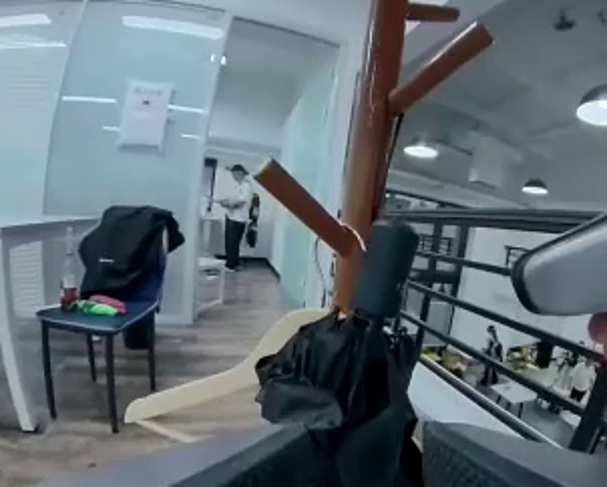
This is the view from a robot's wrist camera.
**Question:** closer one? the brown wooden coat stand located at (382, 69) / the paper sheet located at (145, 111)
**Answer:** brown wooden coat stand

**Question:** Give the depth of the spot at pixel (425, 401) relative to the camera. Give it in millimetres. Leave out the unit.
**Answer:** 1217

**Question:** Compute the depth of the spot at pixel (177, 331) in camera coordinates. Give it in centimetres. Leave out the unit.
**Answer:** 212.6

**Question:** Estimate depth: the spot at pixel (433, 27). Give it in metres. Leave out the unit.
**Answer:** 1.637

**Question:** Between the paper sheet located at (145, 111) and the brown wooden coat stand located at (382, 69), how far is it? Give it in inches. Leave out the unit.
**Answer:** 93.2

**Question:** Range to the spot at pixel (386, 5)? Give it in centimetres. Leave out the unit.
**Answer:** 23.1

